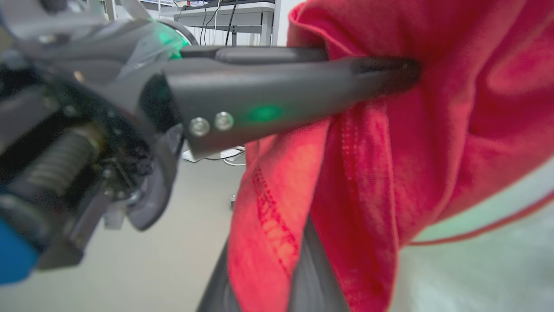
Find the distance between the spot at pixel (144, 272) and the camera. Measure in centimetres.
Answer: 61.2 cm.
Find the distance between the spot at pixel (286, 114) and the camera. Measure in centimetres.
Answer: 6.0 cm.
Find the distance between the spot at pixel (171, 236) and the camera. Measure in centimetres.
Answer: 73.8 cm.
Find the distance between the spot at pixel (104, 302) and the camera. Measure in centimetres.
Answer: 52.9 cm.
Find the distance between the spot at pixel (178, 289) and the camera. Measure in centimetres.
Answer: 58.0 cm.
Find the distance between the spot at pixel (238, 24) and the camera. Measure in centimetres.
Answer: 103.3 cm.
